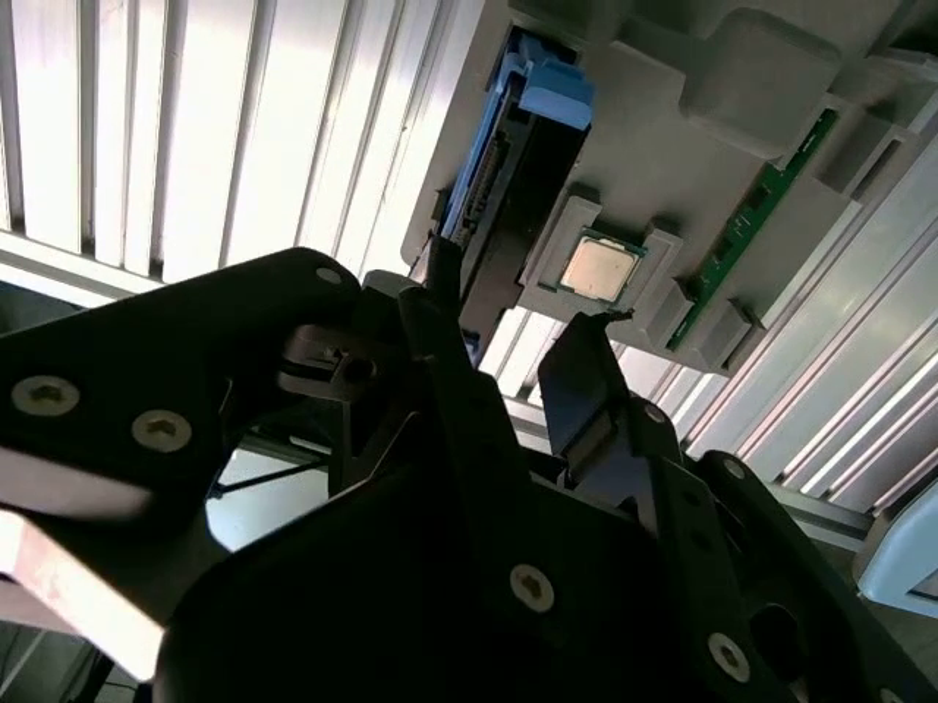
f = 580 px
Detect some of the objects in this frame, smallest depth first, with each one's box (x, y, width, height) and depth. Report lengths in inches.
light blue plastic object: [519, 60, 75, 70]; 5.1 in
green RAM module: [667, 108, 170, 242]; 10.8 in
light blue plastic object: [857, 480, 81, 138]; 15.0 in

